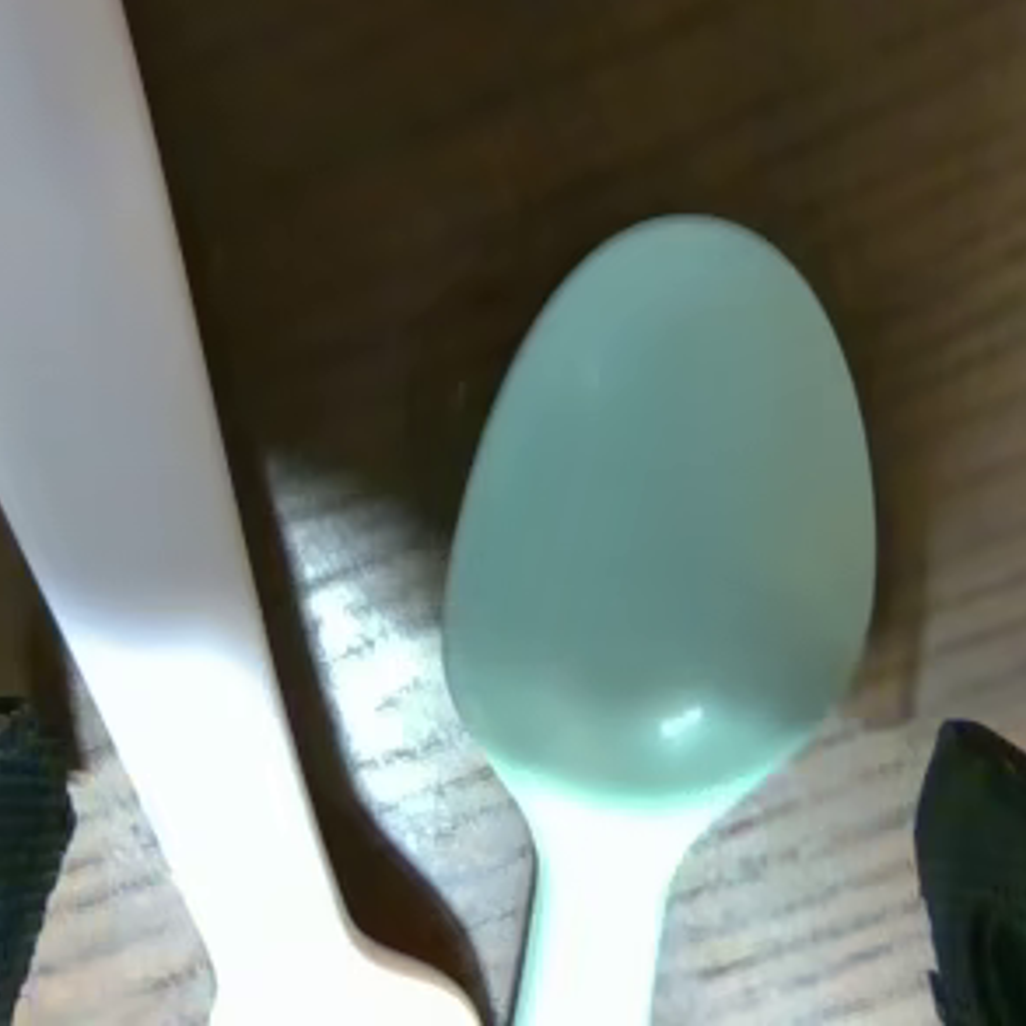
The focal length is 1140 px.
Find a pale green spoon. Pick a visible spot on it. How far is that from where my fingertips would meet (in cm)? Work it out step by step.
Where the fingertips would meet: at (474, 808), depth ≈ 9.5 cm
Pale green spoon: at (663, 572), depth ≈ 8.7 cm
Ahead = object depth - fingertip depth = 8.7 - 9.5 = -0.8 cm
Right of the fingertips ≈ 1.4 cm
Down from the fingertips ≈ -2.1 cm
Distance = sqrt(ahead^2 + right^2 + down^2) = sqrt((-0.8)^2 + 1.4^2 + (-2.1)^2) = 2.6 cm
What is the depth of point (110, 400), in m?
0.083
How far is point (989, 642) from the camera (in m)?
0.100
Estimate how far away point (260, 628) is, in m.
0.094
